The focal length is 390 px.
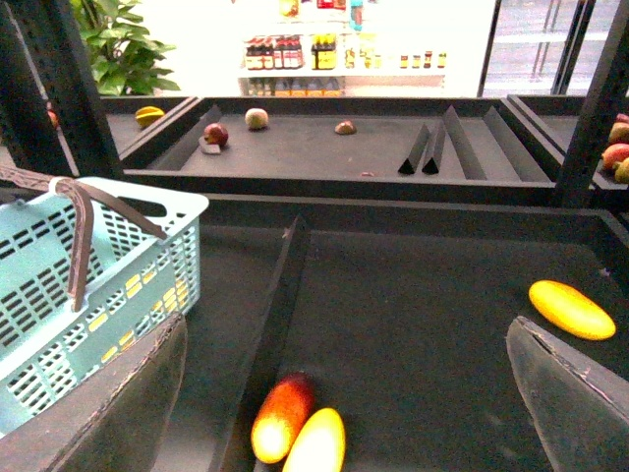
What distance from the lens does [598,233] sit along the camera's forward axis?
0.769 metres

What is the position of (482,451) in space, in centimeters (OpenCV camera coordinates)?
(20.4, 25.8, 47.4)

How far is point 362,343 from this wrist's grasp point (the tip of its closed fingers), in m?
0.543

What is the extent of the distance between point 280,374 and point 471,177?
75.4cm

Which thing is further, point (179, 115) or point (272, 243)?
point (179, 115)

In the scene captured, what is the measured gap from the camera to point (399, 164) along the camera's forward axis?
1.159 metres

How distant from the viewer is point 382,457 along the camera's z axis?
0.473 m

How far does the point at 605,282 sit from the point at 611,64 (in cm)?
38.1

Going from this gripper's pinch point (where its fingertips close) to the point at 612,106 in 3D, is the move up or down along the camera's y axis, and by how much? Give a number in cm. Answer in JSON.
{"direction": "up", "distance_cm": 26.6}

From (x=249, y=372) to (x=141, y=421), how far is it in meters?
0.472

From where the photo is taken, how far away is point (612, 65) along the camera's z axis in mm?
667

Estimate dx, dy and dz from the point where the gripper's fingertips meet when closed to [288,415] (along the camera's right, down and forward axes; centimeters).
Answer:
(-4.0, 19.0, 37.4)

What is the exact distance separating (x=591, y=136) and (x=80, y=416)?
3.002 ft

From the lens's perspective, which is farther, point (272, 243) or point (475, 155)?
point (475, 155)

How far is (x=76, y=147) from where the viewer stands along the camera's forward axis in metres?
0.904

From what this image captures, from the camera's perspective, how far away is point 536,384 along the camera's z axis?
0.088m

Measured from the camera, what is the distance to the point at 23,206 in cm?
59.0

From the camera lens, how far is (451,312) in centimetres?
66.4

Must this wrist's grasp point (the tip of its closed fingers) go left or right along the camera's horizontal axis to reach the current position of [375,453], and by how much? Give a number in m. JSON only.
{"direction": "right", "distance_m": 0.067}

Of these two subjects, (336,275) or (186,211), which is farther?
(336,275)

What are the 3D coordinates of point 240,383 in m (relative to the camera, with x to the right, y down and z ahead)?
(-0.099, 0.189, 0.518)

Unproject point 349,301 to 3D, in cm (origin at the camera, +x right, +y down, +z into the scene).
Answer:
(6.2, 10.9, 70.1)

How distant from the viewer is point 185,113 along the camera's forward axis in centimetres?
144.6

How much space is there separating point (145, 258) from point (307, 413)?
28.3 centimetres

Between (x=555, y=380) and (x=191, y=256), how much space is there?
58.6cm

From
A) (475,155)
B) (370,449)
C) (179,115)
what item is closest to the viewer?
(370,449)

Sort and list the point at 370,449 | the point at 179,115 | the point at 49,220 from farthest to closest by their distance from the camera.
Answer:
1. the point at 179,115
2. the point at 49,220
3. the point at 370,449
